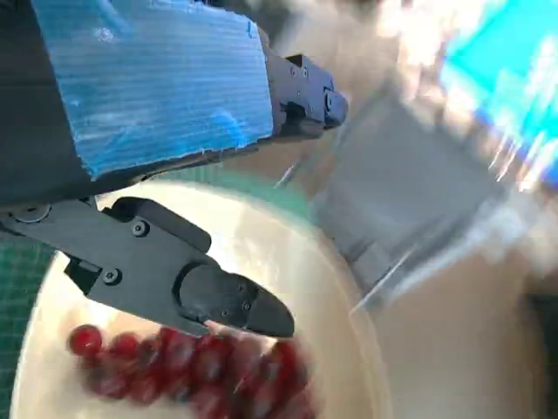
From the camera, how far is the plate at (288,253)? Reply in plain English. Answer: The range from the camera to the plate at (288,253) is 33.4 cm.
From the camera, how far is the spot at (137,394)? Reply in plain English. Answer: The range from the camera to the spot at (137,394) is 20.3 cm.
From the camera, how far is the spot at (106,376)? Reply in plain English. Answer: The range from the camera to the spot at (106,376) is 19.8 cm.
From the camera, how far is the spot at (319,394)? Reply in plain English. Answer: The range from the camera to the spot at (319,394) is 28.5 cm.
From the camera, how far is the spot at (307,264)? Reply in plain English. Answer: The range from the camera to the spot at (307,264) is 33.1 cm.
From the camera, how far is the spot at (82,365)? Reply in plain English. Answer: The range from the camera to the spot at (82,365) is 20.0 cm.
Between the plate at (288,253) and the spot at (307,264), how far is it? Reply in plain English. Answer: Measured point to point, the spot at (307,264) and the plate at (288,253) are 2.1 cm apart.
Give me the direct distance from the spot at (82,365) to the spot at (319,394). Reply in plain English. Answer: In the real scene, the spot at (82,365) and the spot at (319,394) are separated by 18.4 cm, point to point.
